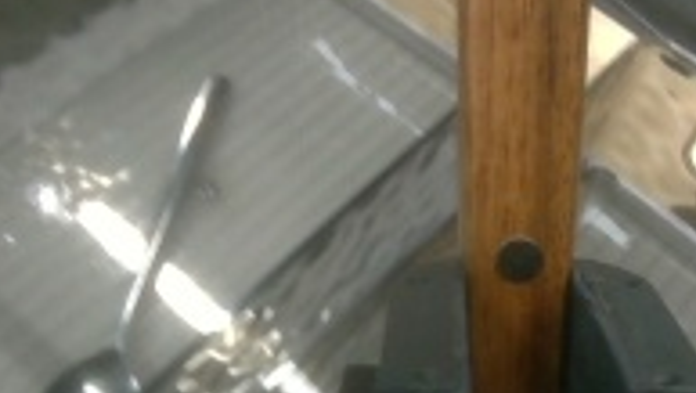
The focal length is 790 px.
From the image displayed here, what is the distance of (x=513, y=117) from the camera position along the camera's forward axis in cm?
8.2

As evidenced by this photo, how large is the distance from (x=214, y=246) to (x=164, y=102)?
0.07 m

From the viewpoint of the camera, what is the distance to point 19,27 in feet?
1.06

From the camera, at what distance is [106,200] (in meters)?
0.32

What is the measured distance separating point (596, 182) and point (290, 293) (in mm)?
166

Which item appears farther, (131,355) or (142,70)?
(142,70)

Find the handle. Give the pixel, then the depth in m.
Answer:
(524, 109), 0.082 m

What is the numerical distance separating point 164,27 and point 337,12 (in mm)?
78

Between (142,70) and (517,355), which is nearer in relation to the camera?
(517,355)

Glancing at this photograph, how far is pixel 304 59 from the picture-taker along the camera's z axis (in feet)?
1.20

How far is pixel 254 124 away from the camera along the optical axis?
344 millimetres

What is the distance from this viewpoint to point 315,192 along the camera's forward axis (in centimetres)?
32.6

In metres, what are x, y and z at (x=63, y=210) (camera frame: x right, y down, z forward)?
(-0.108, 0.007, 0.317)

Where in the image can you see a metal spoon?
(128, 340)

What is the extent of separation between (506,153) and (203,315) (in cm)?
22.7

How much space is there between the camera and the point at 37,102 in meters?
0.34

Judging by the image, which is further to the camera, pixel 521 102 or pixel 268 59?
pixel 268 59

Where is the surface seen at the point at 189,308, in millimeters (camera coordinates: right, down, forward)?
(-57, 42, 296)

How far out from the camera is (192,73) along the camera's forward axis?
358mm
